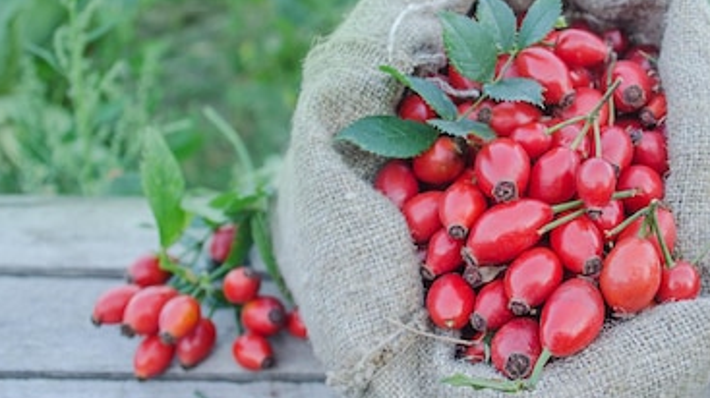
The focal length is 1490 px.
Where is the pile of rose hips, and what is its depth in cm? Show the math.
Location: (544, 201)
Opposite edges: (494, 364), (598, 35)
Apparent span = sqrt((598 - 494)**2 + (364 - 35)**2) = 345 px
Actual span ~ 9.3 cm
Depth = focal length * actual span / apparent span = 1490 * 9.3 / 345 = 40.2 cm
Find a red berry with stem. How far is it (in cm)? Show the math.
Location: (571, 317)
Opposite edges: (554, 354), (589, 281)
Apparent span = sqrt((589 - 554)**2 + (354 - 281)**2) = 81 px
Actual span ~ 2.1 cm
Depth = focal length * actual span / apparent span = 1490 * 2.1 / 81 = 38.6 cm
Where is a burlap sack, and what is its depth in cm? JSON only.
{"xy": [380, 250], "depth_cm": 40.8}
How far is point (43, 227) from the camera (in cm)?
56.0
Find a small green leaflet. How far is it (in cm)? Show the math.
Location: (163, 188)
Opposite edges: (151, 128), (173, 244)
Apparent span = sqrt((173 - 151)**2 + (244 - 128)**2) = 118 px
Actual span ~ 3.8 cm
Depth = focal length * actual span / apparent span = 1490 * 3.8 / 118 = 48.0 cm
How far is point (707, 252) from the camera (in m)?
0.414
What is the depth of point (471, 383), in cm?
37.9
